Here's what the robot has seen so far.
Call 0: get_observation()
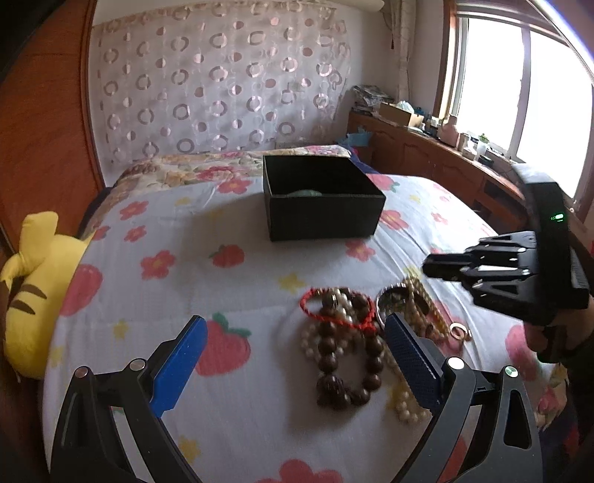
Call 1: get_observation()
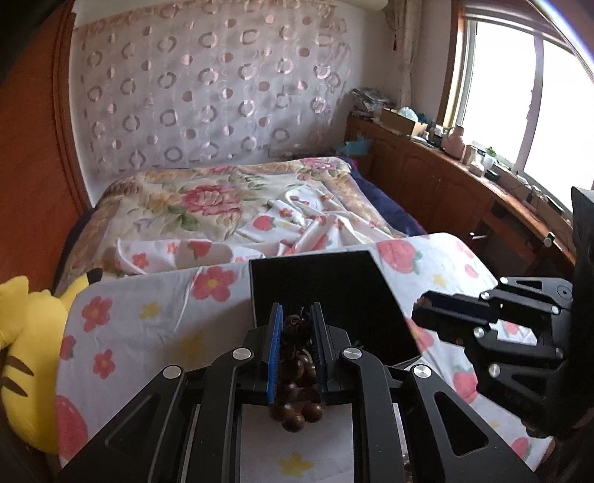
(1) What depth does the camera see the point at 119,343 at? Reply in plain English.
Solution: Depth: 180 mm.
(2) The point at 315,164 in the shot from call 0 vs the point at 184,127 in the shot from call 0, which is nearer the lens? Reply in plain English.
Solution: That's the point at 315,164 in the shot from call 0.
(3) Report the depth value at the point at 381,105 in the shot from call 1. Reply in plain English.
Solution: 1631 mm.
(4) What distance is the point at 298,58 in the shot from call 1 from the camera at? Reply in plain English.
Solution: 1358 mm from the camera.
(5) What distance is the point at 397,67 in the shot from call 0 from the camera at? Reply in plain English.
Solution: Its depth is about 1469 mm.
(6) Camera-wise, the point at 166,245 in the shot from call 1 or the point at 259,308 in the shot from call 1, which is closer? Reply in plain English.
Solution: The point at 259,308 in the shot from call 1 sits closer.
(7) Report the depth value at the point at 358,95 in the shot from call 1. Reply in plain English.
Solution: The camera is 1686 mm from the point at 358,95 in the shot from call 1.
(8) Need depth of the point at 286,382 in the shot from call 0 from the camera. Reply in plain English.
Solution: I'd say 140 mm.
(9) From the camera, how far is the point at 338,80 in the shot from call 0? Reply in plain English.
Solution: Roughly 1687 mm.
